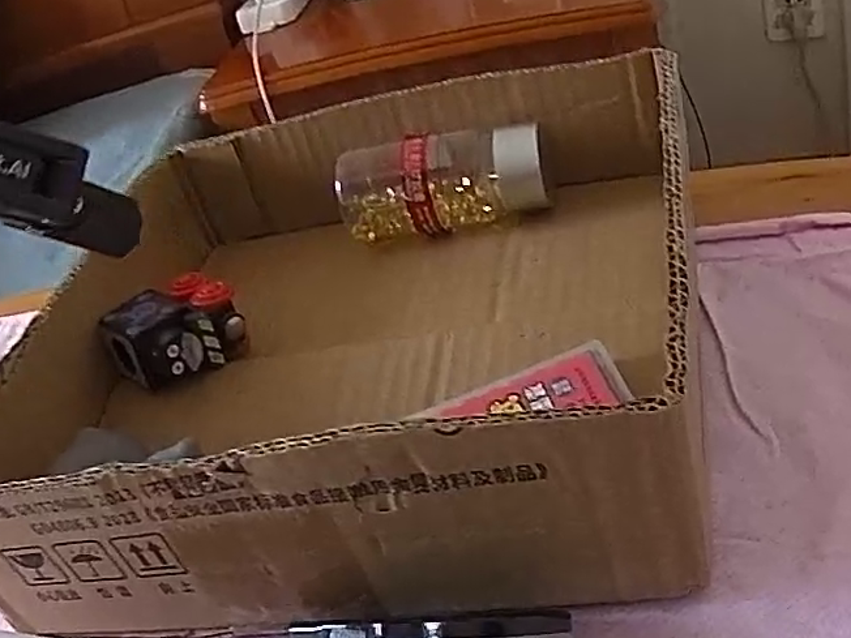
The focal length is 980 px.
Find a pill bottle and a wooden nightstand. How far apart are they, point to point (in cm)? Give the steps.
Pill bottle: pixel (428, 182), depth ≈ 41.3 cm
Wooden nightstand: pixel (428, 29), depth ≈ 91.0 cm
Difference in the image plane ≈ 31.7 cm
Depth difference = 91.0 - 41.3 = 49.7 cm
Total distance = √(difference in the image plane² + depth difference²) = √(31.7² + 49.7²) = 58.9 cm
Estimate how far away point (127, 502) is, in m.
0.262
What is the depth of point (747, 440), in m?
0.331
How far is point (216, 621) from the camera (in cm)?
30.1
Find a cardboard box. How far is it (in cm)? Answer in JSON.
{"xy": [349, 505], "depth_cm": 25.8}
